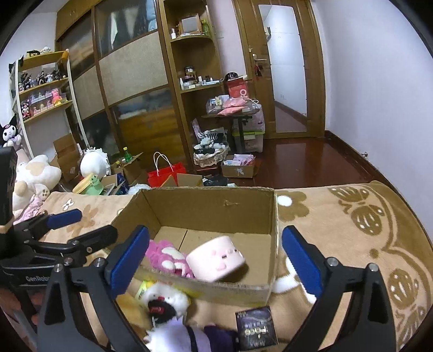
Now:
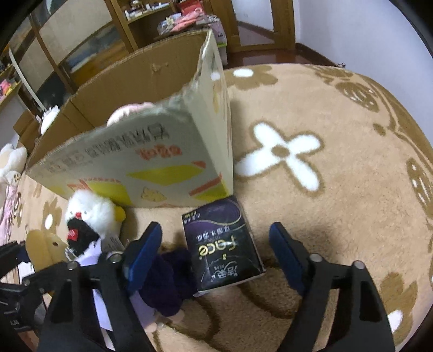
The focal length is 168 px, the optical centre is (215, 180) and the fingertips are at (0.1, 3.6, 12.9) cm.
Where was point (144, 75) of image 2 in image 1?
[217, 203]
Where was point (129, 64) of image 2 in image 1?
[207, 192]
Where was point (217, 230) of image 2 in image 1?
[256, 323]
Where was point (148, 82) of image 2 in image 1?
[218, 210]
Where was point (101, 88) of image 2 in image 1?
[177, 197]
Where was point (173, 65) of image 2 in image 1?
[242, 206]
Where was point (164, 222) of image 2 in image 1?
[218, 312]
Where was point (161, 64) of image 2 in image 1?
[233, 202]
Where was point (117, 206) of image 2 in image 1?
[189, 298]
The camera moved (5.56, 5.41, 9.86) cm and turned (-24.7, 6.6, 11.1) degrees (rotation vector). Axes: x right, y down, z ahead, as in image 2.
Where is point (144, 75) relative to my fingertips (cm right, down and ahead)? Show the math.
Match in image 1: (217, 203)
Lens distortion: too large to triangulate
Estimated depth ≈ 16.2 cm
Right of the camera ≈ -8.8 cm
Down from the camera ≈ -12.9 cm
Offset = (right, down, depth) − fingertips = (-8.8, -12.9, 16.2) − (0.1, 3.6, 12.9) = (-8.9, -16.5, 3.3) cm
Between the fingers? no
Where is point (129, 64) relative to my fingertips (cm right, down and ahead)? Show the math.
Match in image 1: (207, 192)
Lens distortion: too large to triangulate
Estimated depth ≈ 14.5 cm
Right of the camera ≈ -10.4 cm
Down from the camera ≈ -13.9 cm
Offset = (right, down, depth) − fingertips = (-10.4, -13.9, 14.5) − (0.1, 3.6, 12.9) = (-10.5, -17.5, 1.6) cm
Between the fingers? no
